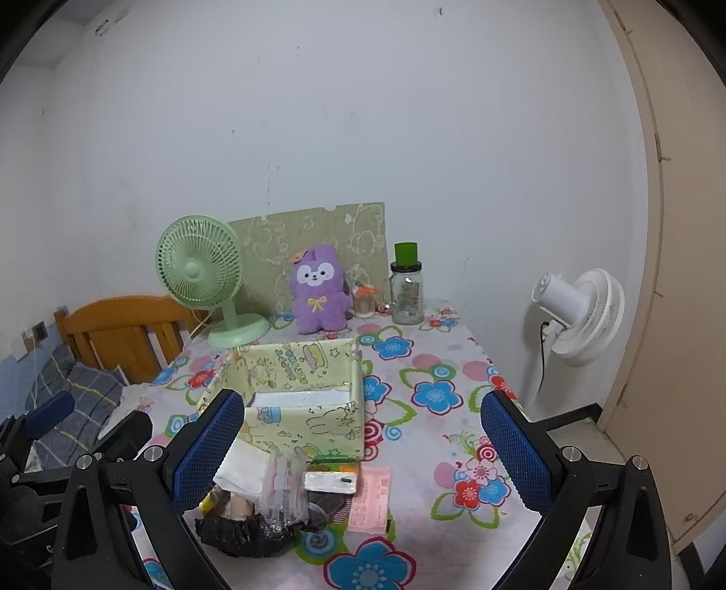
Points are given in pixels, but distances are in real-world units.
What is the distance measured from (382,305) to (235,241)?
42.2 centimetres

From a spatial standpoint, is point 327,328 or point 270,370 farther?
point 327,328

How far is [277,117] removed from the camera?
0.625 metres

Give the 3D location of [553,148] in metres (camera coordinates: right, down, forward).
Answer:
(0.580, -0.458, 0.645)

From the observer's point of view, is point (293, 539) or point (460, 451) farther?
point (460, 451)

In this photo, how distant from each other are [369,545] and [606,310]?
0.701 metres

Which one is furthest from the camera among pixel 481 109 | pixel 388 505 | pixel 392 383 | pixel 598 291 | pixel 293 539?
pixel 481 109

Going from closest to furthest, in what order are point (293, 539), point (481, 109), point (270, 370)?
point (293, 539)
point (270, 370)
point (481, 109)

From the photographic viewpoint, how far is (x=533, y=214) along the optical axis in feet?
2.349

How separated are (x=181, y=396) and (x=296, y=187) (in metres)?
0.563

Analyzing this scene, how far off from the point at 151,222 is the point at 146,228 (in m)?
0.030

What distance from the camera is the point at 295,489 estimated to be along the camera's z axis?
22.4cm

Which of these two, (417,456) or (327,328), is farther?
(327,328)

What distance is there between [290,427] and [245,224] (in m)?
0.602

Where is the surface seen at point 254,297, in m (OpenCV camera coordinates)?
(-0.316, 0.004, 0.788)

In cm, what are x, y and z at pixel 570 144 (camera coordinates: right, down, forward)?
(65.7, -49.1, 63.5)

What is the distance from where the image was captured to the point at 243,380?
407 mm

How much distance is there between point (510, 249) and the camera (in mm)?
752

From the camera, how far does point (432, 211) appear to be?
720 mm

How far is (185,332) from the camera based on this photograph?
0.813 meters

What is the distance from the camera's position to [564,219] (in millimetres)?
716

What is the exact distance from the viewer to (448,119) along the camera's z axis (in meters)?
0.634

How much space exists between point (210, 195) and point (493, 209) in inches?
31.15
